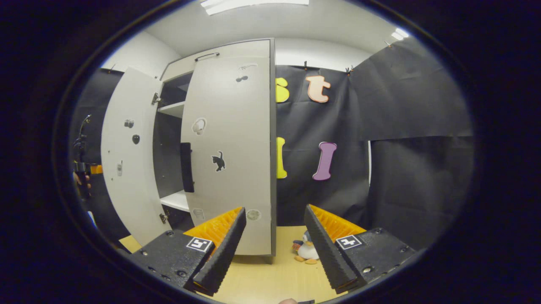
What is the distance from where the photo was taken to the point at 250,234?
0.362 m

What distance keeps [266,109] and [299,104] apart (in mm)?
573

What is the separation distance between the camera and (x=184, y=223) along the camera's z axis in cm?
47.8

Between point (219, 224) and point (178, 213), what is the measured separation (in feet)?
2.021

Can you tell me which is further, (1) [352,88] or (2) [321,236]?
(1) [352,88]

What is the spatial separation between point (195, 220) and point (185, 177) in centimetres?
17.9

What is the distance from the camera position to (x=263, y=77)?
0.334m

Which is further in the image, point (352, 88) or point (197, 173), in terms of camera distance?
point (352, 88)

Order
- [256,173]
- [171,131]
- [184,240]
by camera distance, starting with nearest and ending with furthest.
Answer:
1. [184,240]
2. [256,173]
3. [171,131]

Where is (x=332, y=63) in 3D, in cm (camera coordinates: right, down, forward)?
(53.0, -89.0, 81.4)

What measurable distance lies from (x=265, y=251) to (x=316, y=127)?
0.806 meters

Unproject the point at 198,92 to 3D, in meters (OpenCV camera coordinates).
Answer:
(-0.227, -0.223, 0.336)

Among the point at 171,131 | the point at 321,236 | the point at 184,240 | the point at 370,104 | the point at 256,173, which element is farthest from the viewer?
the point at 370,104

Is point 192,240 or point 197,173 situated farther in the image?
point 197,173

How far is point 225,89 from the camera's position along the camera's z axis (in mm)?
336

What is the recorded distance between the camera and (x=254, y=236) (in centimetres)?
36.3

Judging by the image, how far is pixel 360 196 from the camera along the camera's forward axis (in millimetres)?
798

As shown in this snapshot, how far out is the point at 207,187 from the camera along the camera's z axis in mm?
351

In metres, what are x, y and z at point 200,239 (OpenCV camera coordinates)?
(-0.050, 0.069, 0.068)

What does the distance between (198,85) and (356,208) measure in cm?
125.0

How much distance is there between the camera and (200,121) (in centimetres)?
34.0

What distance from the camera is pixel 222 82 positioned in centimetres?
33.5

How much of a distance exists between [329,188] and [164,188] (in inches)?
37.95
